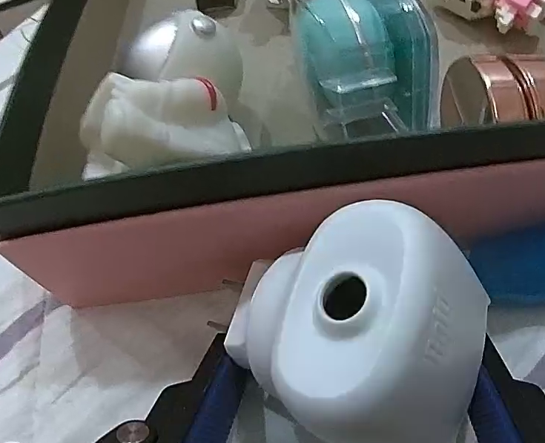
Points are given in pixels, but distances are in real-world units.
I'd like to know the distance between the spot at (282, 172) and the spot at (476, 158). A rough figure will do. Answer: 4 cm
So how far away from us is the spot at (211, 125) in this picture? A rough figure will do. Answer: 12 cm
What distance is the spot at (448, 388) from the camera at? A rough figure will do. Answer: 8 cm
